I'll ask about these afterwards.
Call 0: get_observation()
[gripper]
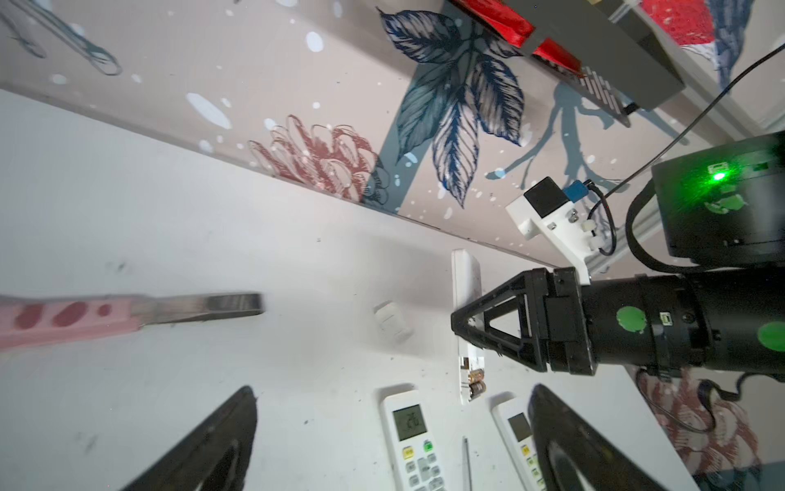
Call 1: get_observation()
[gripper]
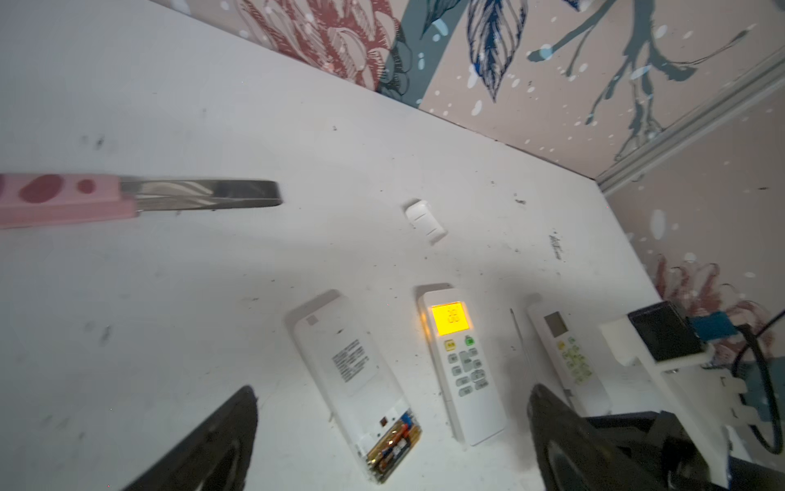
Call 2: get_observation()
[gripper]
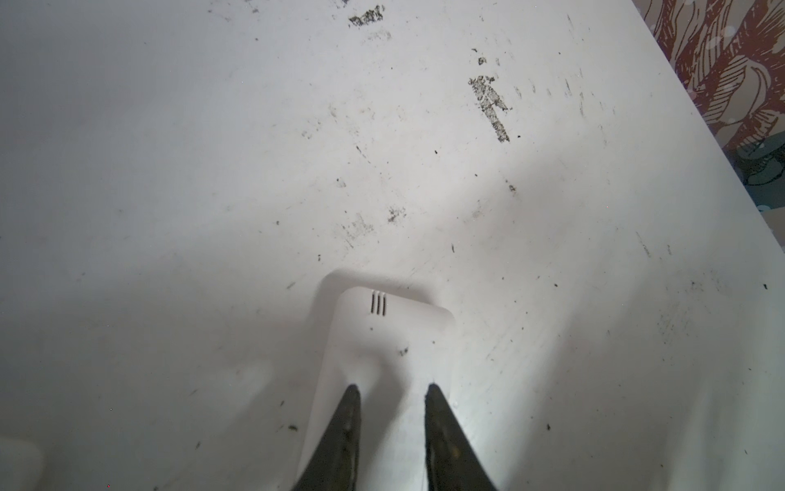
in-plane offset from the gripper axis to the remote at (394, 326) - 0.3 centimeters right and 1.0 centimeters up
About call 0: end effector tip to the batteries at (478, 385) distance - 17.7 centimeters
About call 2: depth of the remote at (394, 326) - 10.8 centimeters
